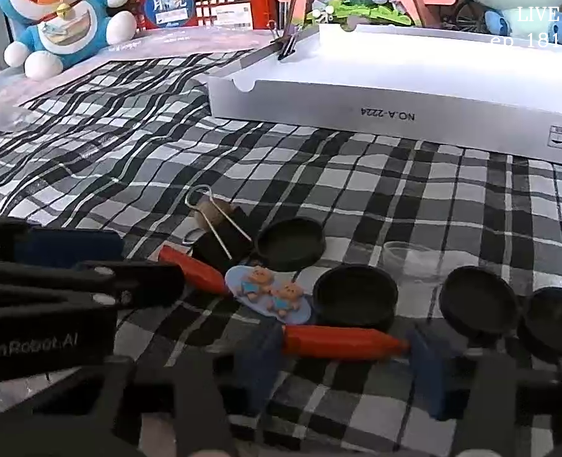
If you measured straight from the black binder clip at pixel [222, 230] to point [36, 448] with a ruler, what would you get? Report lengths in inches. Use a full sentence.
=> Measured in 3D, the distance from the black binder clip at pixel [222, 230] to point [36, 448] is 6.8 inches.
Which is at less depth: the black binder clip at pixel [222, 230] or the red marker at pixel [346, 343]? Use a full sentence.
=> For the black binder clip at pixel [222, 230] versus the red marker at pixel [346, 343], closer to the camera is the red marker.
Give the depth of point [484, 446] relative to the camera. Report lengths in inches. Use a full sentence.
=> Relative to the camera, point [484, 446] sits at a depth of 2.3 inches.
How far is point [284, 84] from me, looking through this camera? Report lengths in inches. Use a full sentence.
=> From the look of it, point [284, 84] is 12.5 inches from the camera.
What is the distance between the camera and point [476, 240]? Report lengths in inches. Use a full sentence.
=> Measured from the camera, point [476, 240] is 8.0 inches away.
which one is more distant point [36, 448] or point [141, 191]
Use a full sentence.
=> Of point [36, 448] and point [141, 191], the more distant from the viewpoint is point [141, 191].
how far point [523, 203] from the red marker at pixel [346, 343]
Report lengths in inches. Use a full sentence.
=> distance from point [523, 203] to the red marker at pixel [346, 343] is roughly 5.5 inches
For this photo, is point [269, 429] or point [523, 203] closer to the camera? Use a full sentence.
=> Of point [269, 429] and point [523, 203], the camera is closer to point [269, 429].
